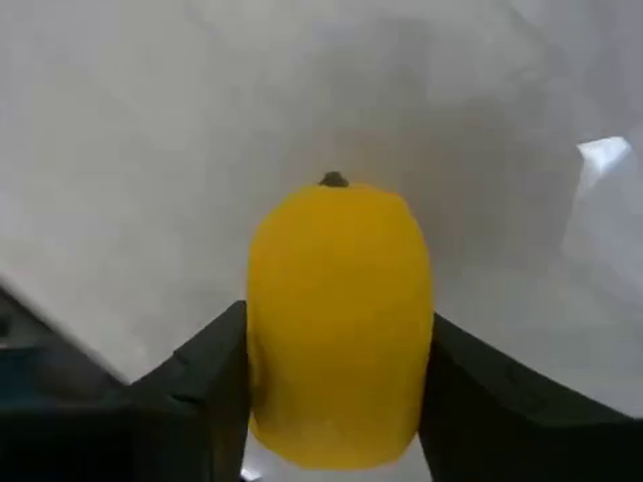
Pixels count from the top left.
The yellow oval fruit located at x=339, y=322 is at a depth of 8.1 centimeters.
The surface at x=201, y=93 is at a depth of 12.7 centimeters.
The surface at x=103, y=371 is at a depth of 16.8 centimeters.
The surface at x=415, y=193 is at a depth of 13.0 centimeters.
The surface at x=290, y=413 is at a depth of 8.6 centimeters.
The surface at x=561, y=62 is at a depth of 11.4 centimeters.
